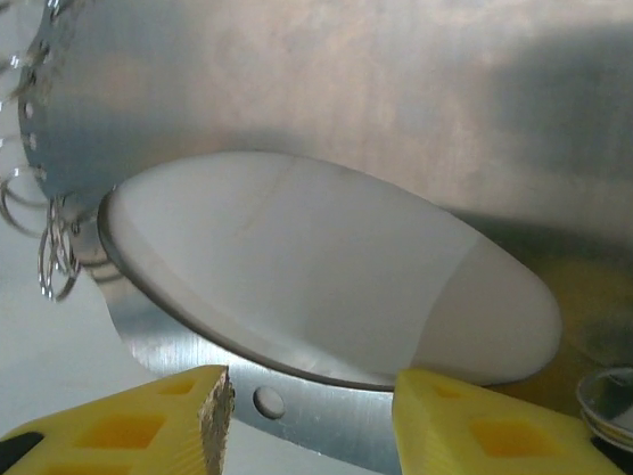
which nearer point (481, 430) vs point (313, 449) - Point (481, 430).
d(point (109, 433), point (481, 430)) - 0.058 m.
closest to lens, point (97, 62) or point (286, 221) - Point (286, 221).
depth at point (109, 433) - 0.071 m.
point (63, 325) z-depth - 0.148 m.
